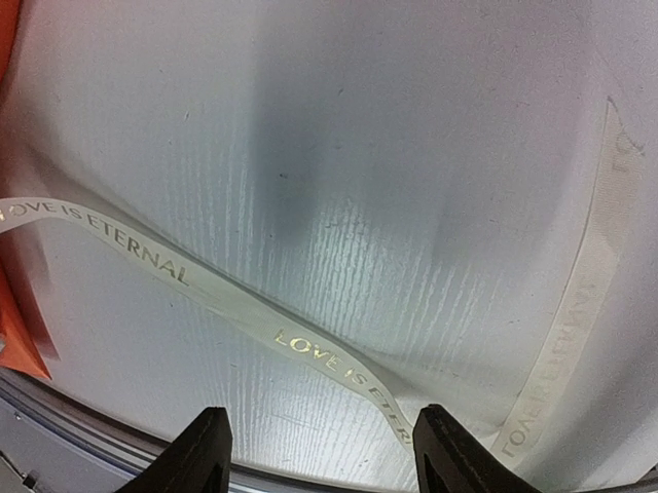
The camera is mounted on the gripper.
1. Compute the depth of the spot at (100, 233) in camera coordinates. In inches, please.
6.1 in
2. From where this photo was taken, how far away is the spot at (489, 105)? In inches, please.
4.1 in
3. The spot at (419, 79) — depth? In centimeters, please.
10.5 cm
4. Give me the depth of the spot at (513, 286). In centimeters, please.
13.1 cm
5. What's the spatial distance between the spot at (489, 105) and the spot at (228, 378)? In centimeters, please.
18.0 cm
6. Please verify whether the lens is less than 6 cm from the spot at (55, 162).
no
